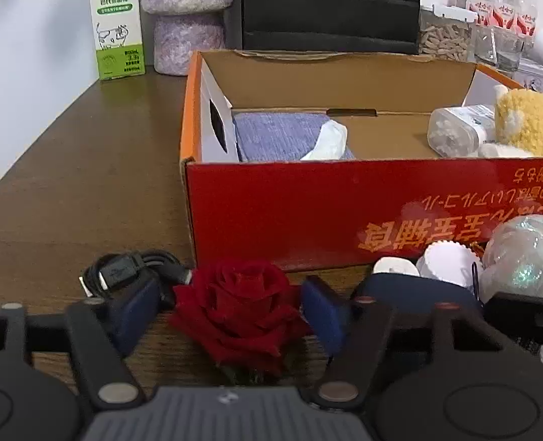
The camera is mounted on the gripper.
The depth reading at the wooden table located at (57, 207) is 25 cm.
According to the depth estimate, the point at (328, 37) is 48 cm from the camera.
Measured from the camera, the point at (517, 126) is 24 cm away.
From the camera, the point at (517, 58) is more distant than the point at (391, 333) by 43 cm.
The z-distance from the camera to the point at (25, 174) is 28 cm.
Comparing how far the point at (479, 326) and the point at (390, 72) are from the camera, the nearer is the point at (479, 326).
